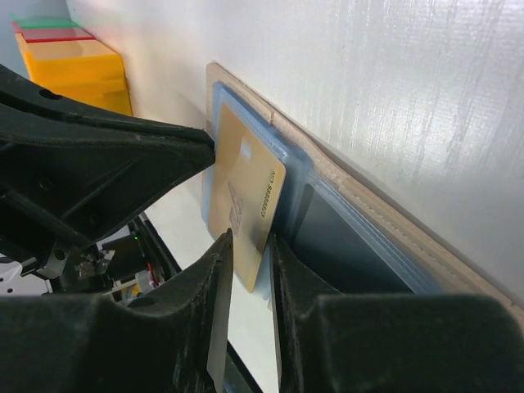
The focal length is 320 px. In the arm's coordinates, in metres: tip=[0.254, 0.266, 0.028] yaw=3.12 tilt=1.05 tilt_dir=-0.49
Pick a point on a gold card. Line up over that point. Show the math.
Gold card: at (248, 172)
Going straight down, the gripper lands at: (254, 239)
Offset right in the image ≈ -0.006 m
Offset up in the image ≈ 0.032 m
Image right, in the arm's axes = (cos(yaw), sin(yaw)) = (cos(3.12), sin(3.12)) = (-1.000, 0.022)
Image up, in the arm's axes = (-sin(yaw), cos(yaw)) = (-0.022, -1.000)
Move = offset right × image right + offset up × image up = -0.006 × (-1.000, 0.022) + 0.032 × (-0.022, -1.000) = (0.005, -0.032) m
New position = tip + move = (0.254, 0.266) + (0.005, -0.032) = (0.259, 0.234) m
Length of the move = √(0.005² + (-0.032)²) = 0.032 m
Already lined up (within 0.02 m)? 0.032 ≥ 0.02, so no
